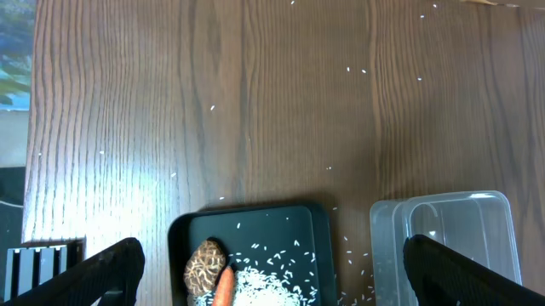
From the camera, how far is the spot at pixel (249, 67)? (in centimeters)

38.5 centimeters

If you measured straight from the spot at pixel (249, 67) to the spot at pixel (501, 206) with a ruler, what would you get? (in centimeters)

35.4 centimeters

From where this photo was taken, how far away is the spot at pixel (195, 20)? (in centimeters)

38.0 centimeters

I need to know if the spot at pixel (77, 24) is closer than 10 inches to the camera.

no

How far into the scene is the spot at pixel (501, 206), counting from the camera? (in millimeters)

316 millimeters

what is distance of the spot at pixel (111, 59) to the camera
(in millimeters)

358 millimeters

